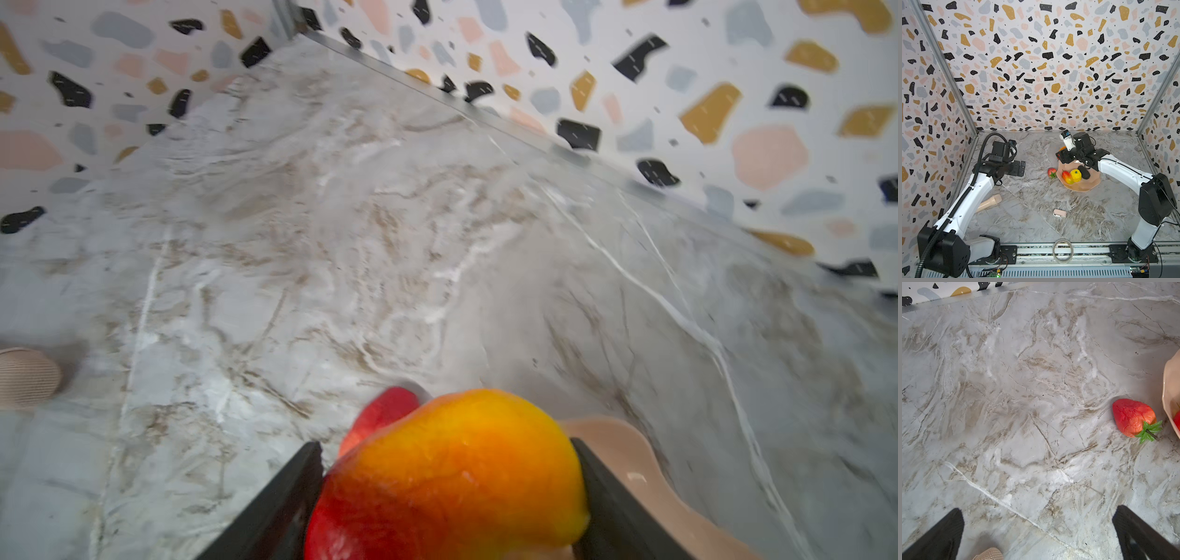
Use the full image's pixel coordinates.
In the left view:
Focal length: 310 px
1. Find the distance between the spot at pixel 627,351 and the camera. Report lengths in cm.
About 28.2 cm
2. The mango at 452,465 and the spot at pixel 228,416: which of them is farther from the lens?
The spot at pixel 228,416
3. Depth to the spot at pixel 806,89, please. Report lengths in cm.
About 25.0 cm
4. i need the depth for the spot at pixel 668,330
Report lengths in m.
About 0.287 m
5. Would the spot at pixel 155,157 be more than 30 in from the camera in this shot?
No
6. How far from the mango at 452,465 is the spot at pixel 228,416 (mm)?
About 290 mm
